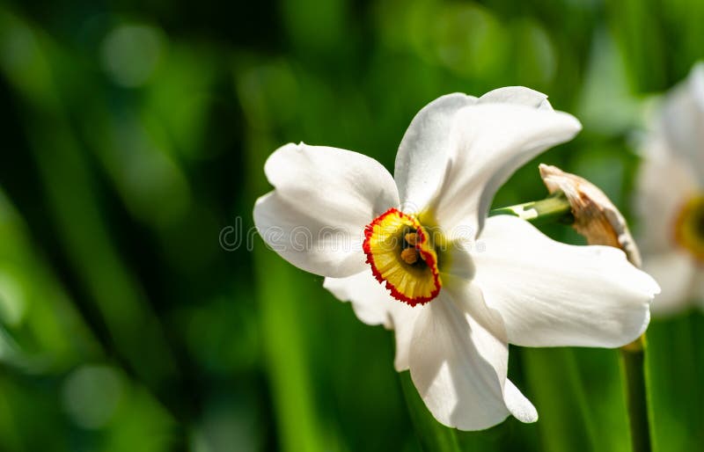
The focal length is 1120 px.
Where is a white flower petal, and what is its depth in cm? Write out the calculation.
Pixel: (560, 287)
Edges: (473, 256), (648, 321)
Size in pixels = sqrt((648 - 473)^2 + (321 - 256)^2) = 187 px
Real size ≈ 2.5 cm
Distance = focal length * real size / size in pixels = 1120 * 2.5 / 187 = 15.0 cm
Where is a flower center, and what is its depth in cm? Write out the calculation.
Pixel: (402, 257)
Edges: (380, 215), (427, 302)
Size in pixels = sqrt((427 - 380)^2 + (302 - 215)^2) = 99 px
Real size ≈ 1.5 cm
Distance = focal length * real size / size in pixels = 1120 * 1.5 / 99 = 17.0 cm
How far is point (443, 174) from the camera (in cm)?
15.9
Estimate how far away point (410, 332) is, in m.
0.168
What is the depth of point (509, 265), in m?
0.156
